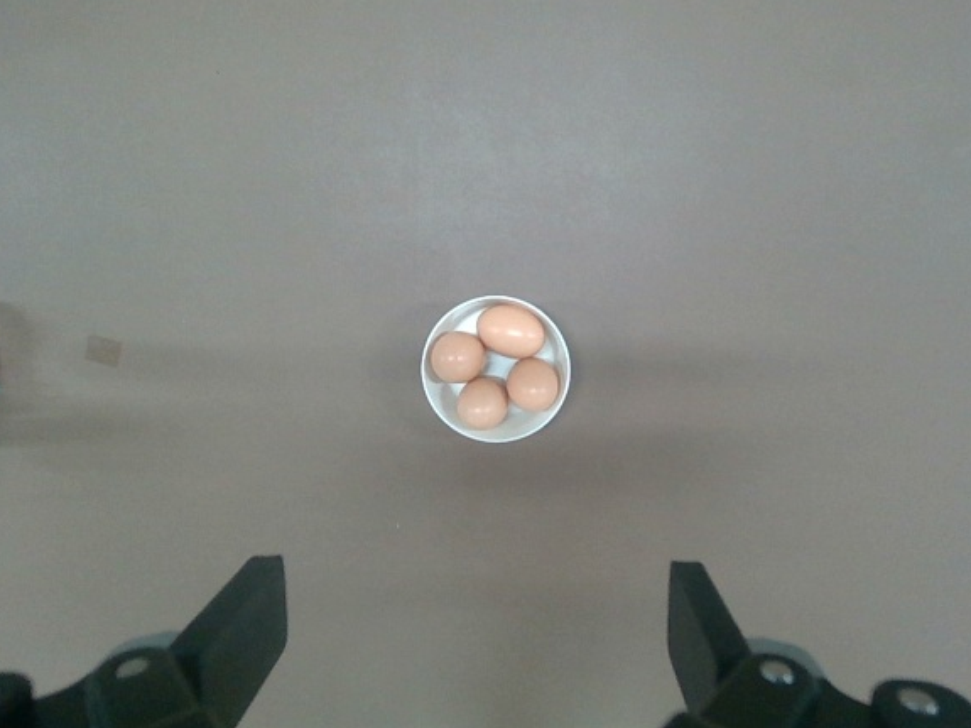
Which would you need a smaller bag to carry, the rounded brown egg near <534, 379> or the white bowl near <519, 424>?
the rounded brown egg
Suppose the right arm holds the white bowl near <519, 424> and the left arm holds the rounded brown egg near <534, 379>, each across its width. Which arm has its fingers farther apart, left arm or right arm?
right arm
